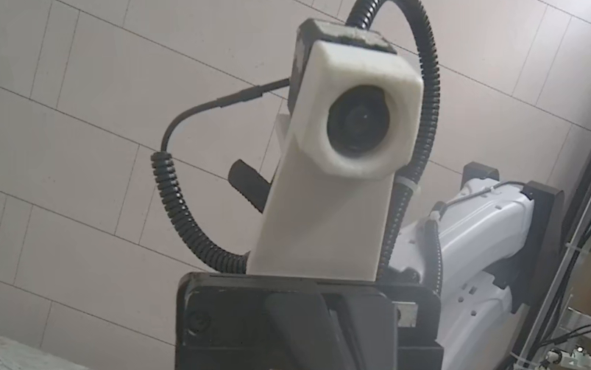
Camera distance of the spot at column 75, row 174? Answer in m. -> 0.733
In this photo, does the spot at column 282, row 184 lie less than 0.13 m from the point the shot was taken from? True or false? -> false
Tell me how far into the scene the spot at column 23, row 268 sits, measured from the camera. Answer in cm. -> 74.6
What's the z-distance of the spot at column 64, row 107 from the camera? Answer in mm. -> 729
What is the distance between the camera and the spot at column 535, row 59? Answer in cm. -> 67.4
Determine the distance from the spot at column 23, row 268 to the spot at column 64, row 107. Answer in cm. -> 22.5
